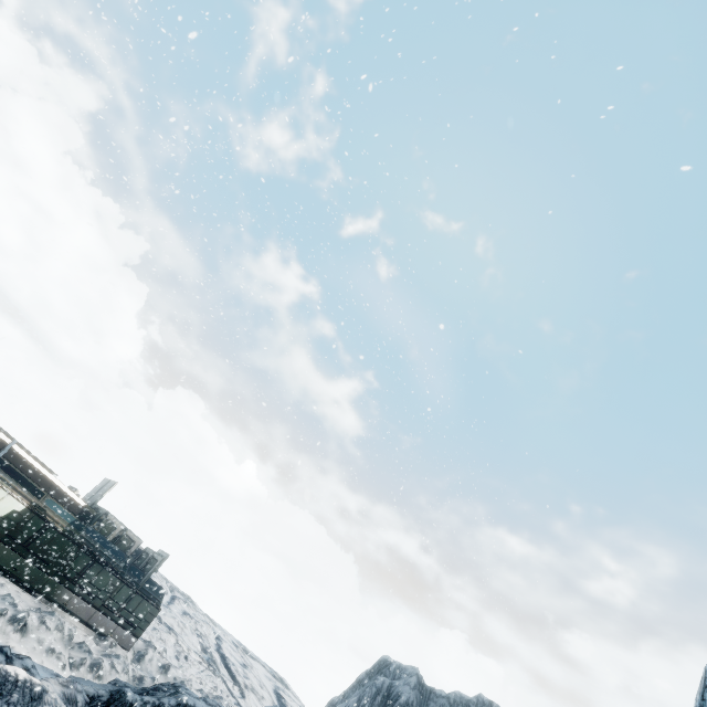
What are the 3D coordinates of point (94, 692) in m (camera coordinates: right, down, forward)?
(-10.08, 13.18, 13.76)

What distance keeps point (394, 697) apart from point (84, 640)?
76.1 feet

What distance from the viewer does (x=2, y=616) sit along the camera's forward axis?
15875 millimetres

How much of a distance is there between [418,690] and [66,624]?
89.2 ft

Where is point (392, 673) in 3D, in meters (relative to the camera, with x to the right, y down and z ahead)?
(3.54, 28.88, 31.92)

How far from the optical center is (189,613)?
44688mm

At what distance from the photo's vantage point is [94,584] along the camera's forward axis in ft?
72.1

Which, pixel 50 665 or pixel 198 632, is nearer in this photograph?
pixel 50 665

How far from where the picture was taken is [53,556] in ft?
68.3

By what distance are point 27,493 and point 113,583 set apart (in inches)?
307

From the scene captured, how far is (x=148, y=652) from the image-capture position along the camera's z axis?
82.2 ft

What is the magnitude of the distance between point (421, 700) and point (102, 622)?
25.6 metres

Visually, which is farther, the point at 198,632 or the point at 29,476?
the point at 198,632

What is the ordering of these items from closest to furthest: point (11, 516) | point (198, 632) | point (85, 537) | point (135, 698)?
point (135, 698) < point (11, 516) < point (85, 537) < point (198, 632)

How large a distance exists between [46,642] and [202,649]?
1060 inches

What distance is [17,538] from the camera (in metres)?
19.8

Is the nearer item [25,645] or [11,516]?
[25,645]

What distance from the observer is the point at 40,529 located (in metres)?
20.6

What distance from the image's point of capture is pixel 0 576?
19.0 m

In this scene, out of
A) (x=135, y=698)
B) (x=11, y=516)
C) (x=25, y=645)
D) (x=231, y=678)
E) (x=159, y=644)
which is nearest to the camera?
(x=135, y=698)

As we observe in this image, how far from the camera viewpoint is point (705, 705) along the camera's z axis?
49.8 feet

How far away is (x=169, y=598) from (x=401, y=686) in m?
30.4

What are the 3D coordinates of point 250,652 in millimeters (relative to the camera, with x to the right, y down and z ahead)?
(-16207, 46888, 55469)
